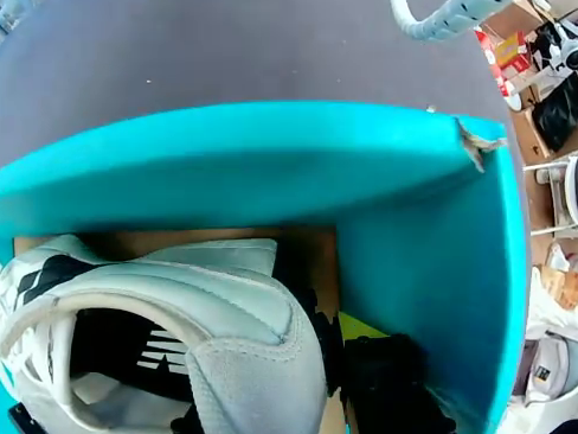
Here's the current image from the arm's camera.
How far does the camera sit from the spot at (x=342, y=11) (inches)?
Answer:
7.5 inches
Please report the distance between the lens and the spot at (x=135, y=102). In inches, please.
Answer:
6.8 inches
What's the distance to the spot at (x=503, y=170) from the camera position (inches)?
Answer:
1.3 inches
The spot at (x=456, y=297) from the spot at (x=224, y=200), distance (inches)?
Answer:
2.5 inches
